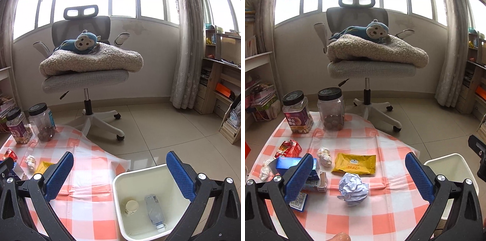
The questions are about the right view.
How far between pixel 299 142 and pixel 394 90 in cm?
122.6

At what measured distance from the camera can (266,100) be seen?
0.857 meters

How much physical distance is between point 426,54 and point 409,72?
0.654 feet

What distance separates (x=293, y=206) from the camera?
0.186 m

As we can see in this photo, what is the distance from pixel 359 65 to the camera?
45.0cm

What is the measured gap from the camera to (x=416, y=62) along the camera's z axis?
0.524 m

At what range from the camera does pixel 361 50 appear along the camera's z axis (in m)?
0.433

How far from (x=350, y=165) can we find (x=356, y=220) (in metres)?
0.169

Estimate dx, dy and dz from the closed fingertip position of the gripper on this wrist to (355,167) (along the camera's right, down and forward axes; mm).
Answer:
(-23, 104, 190)

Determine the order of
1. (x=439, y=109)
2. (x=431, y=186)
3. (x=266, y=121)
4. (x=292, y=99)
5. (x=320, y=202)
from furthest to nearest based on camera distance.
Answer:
1. (x=439, y=109)
2. (x=266, y=121)
3. (x=292, y=99)
4. (x=320, y=202)
5. (x=431, y=186)

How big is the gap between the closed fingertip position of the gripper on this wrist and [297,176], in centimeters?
7.5

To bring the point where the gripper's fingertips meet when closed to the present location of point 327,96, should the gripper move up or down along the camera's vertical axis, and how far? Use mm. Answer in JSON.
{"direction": "up", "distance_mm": 123}

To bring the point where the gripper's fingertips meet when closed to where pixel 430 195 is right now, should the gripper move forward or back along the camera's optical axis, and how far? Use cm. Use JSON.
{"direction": "back", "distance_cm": 7.3}

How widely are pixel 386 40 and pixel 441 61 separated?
111.5 cm

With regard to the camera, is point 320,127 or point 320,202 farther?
point 320,127

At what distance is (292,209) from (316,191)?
92 millimetres

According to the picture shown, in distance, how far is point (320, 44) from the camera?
943 millimetres

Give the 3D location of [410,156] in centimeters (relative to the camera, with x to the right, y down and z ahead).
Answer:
(4.4, 3.4, 10.0)

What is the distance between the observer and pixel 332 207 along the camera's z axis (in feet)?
0.723

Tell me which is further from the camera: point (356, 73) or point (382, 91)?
point (382, 91)

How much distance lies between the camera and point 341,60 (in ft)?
1.580

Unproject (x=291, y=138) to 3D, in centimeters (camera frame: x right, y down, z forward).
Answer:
(-32.2, 7.6, 41.7)

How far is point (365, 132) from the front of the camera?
455 mm

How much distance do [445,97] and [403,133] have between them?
0.823 m

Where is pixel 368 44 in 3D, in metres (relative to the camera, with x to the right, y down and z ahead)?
(0.017, -0.339, 0.428)

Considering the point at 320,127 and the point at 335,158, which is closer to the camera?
the point at 335,158

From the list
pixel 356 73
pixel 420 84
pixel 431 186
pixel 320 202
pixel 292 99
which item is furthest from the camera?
pixel 420 84
